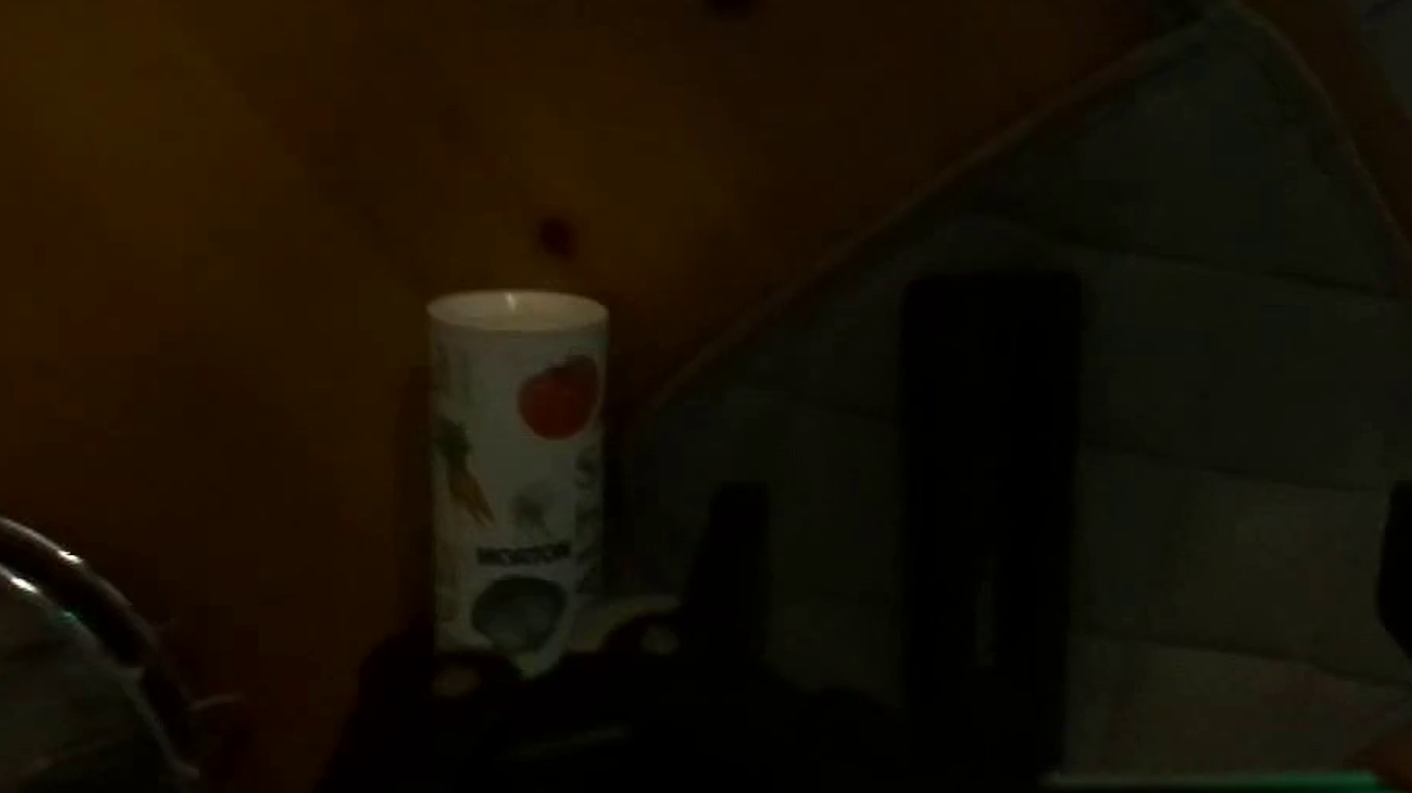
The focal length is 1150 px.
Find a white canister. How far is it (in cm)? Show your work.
Pixel: (515, 338)
Edges: (432, 482), (601, 482)
Size in the image = 601 - 432 = 169 px
True size: about 3.8 cm
Distance from the camera = focal length * true size / size in the image = 1150 * 3.8 / 169 = 25.9 cm
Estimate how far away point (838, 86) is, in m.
0.282
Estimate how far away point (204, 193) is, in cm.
27.9
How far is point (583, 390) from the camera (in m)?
0.266
